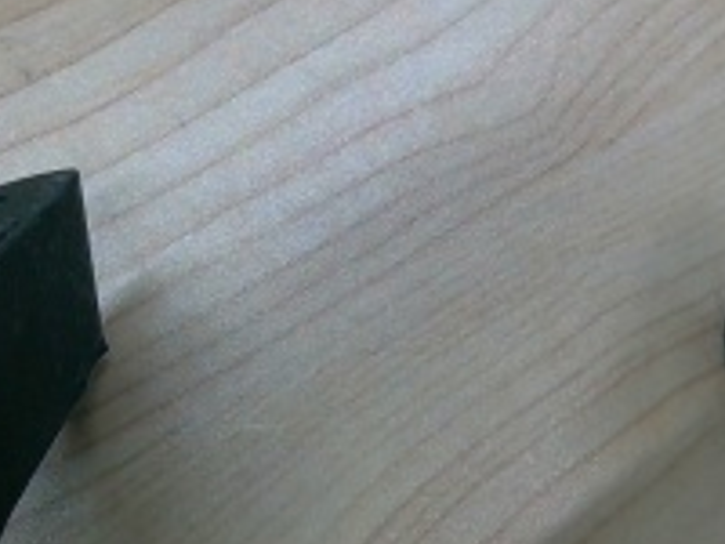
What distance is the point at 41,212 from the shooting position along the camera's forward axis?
3.11 inches

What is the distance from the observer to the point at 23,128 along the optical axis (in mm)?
108

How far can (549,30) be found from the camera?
116 millimetres

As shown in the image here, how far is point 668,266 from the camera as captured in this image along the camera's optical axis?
103mm

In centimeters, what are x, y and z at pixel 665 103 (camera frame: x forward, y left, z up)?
(11.2, -4.4, 2.4)

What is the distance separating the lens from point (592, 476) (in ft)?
0.30

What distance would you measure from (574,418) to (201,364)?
0.05 m

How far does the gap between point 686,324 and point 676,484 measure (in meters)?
0.02

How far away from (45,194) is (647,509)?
0.08 metres

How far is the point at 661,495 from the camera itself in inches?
3.62

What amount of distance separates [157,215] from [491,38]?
5.5 cm

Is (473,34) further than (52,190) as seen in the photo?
Yes

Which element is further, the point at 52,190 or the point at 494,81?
the point at 494,81

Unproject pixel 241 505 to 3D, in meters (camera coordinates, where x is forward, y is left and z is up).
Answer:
(0.091, 0.014, -0.027)

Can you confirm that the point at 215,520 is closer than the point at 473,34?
Yes

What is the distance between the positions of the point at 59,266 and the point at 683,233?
78 mm

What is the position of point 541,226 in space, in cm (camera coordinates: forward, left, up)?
(10.4, -2.4, 0.6)

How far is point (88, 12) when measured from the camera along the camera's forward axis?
0.380 feet

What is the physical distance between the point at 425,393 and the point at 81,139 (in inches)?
2.30

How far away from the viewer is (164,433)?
0.09 metres

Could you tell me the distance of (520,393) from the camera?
0.316ft
